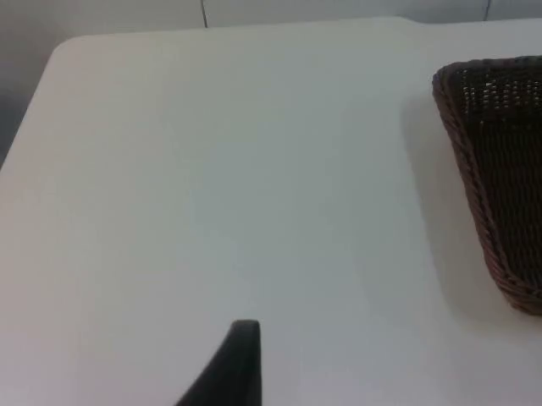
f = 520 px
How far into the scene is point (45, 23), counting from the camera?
Looks like 72.4 cm.
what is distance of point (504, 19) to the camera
74.9 cm, roughly.
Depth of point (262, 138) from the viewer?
The camera is 58.4 cm from point (262, 138).
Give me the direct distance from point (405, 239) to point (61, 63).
roughly 51.4 cm
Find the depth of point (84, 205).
53.0 cm, roughly.
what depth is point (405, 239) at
It's about 48.3 cm away.
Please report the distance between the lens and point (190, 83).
Its depth is about 65.9 cm.
